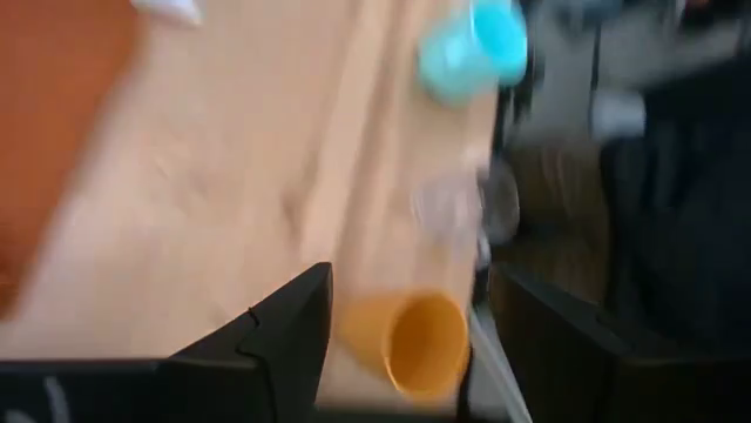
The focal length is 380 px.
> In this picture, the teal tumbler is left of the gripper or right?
right
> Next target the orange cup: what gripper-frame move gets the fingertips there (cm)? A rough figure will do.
left: 1 / down: 11 / forward: 13
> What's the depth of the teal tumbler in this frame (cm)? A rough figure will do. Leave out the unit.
36
